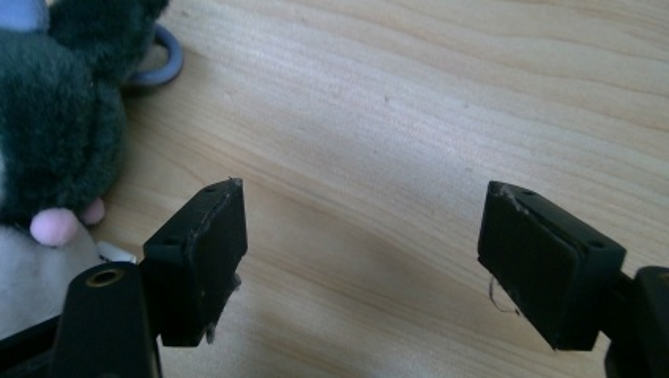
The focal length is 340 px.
(1) What is the depth value of the plush toy in cm?
Solution: Its depth is about 8.5 cm.
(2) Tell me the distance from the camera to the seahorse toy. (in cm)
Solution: I'd need a view that shows the seahorse toy, and this one doesn't.
